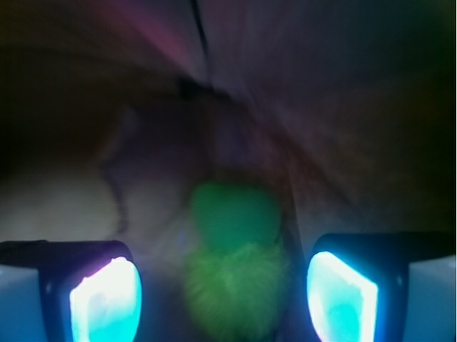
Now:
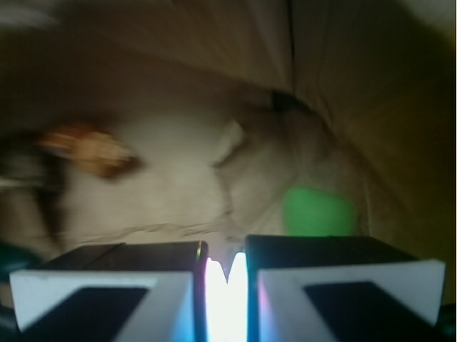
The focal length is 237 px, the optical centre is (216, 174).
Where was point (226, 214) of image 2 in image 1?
[118, 231]
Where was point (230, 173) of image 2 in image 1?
[124, 176]
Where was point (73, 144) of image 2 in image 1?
out of view
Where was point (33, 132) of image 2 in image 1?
out of view
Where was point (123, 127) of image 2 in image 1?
out of view
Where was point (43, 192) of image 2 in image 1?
out of view
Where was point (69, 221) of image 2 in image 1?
out of view
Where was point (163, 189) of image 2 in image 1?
[32, 202]
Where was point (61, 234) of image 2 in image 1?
out of view
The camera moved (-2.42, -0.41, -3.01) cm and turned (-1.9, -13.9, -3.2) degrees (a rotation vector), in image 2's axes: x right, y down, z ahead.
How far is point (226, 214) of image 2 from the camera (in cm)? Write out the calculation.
In image 1: (118, 231)
Lens distortion: small
Corrected for the turn = (118, 231) rotated by (1.9, 13.9, 3.2) degrees = (178, 216)
Disparity in x = 178 − 226 = -48 px
Pixels from centre = 178 − 216 = -38 px
Depth = (focal length × move right − pixels from centre × move ahead) ÷ disparity = (237 × (-2.42) − (-38) × (-3.01)) ÷ (-48) = (-573.54 − 114.38) ÷ (-48) = -687.92 ÷ (-48) = 14.3 cm
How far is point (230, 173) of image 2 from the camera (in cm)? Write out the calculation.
In image 1: (124, 176)
Lens distortion: small
Corrected for the turn = (124, 176) rotated by (1.9, 13.9, 3.2) degrees = (186, 165)
Disparity in x = 186 − 230 = -44 px
Pixels from centre = 186 − 216 = -30 px
Depth = (focal length × move right − pixels from centre × move ahead) ÷ disparity = (237 × (-2.42) − (-30) × (-3.01)) ÷ (-44) = (-573.54 − 90.3) ÷ (-44) = -663.84 ÷ (-44) = 15.1 cm
